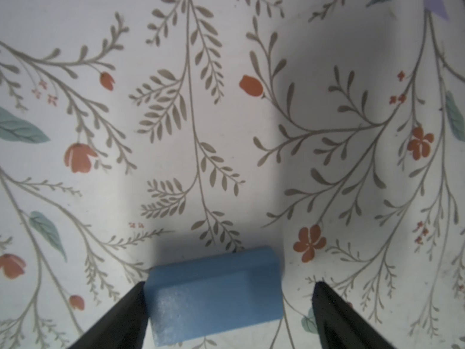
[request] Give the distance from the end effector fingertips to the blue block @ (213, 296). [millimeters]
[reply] around 11 millimeters
